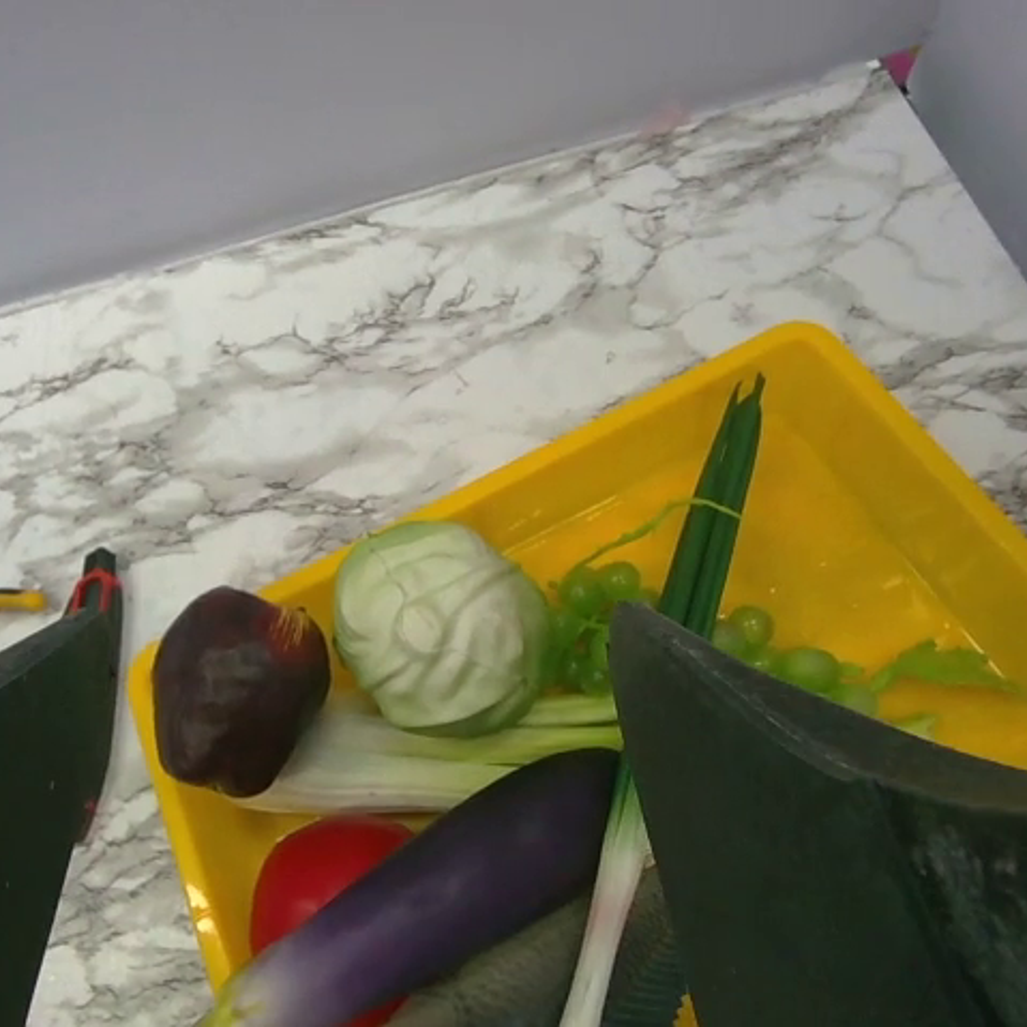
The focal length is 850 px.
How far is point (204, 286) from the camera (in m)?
0.586
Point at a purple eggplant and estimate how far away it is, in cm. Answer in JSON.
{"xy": [511, 854], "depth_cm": 30.3}
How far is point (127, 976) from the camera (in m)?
0.398
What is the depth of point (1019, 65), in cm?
46.5
